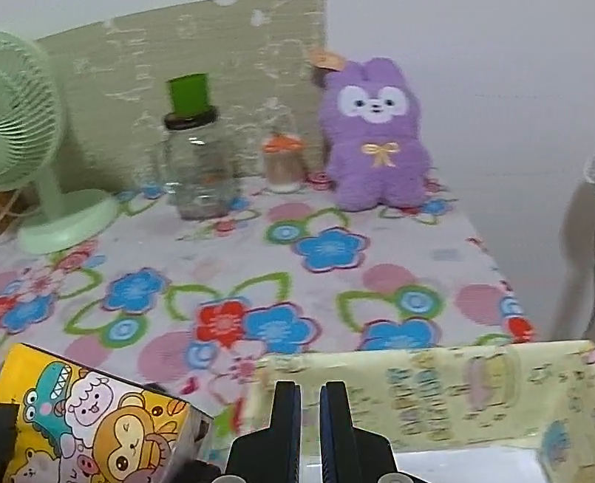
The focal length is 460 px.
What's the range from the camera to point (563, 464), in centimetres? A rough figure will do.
It's about 21 centimetres away.
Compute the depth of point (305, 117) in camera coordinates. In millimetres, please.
Its depth is about 674 millimetres.
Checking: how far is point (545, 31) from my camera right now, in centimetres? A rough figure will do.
Somewhere near 59 centimetres.
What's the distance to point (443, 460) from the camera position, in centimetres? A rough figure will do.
I'd say 26 centimetres.
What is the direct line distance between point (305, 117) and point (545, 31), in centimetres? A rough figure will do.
It comes to 41 centimetres.
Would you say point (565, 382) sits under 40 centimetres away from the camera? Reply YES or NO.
YES
